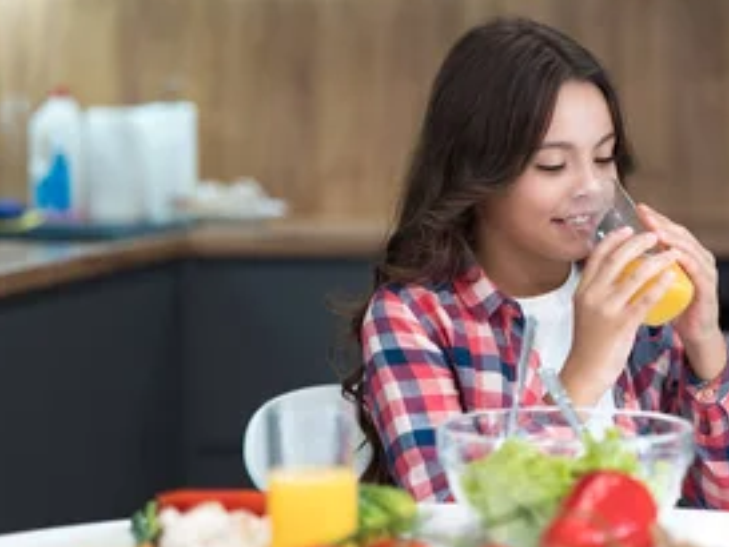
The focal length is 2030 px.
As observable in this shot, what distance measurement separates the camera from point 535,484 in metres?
1.30

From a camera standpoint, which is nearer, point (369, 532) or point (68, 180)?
point (369, 532)

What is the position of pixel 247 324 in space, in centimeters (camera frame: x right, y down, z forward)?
(-22, 10, 391)

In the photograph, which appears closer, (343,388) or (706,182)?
(343,388)

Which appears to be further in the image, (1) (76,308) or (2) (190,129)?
(2) (190,129)

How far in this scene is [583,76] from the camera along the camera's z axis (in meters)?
2.08

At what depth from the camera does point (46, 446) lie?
321 cm

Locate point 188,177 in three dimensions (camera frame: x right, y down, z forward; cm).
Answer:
(-36, -20, 422)

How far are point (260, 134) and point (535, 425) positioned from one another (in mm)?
3020

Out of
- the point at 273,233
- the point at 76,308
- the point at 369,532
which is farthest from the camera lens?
the point at 273,233

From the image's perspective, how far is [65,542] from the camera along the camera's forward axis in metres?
1.56

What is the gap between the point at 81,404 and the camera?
336 cm

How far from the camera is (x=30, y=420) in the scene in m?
3.14

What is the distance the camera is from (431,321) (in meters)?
2.07

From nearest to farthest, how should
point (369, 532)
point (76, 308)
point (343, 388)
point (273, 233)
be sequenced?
point (369, 532)
point (343, 388)
point (76, 308)
point (273, 233)

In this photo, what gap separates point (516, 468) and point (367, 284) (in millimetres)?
2509

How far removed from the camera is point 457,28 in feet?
14.3

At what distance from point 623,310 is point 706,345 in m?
0.12

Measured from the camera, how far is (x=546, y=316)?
2.16m

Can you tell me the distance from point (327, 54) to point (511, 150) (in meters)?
2.41

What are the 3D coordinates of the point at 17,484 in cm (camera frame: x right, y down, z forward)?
(-52, 31, 310)

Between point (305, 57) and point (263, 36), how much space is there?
11 cm

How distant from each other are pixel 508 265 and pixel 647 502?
888mm
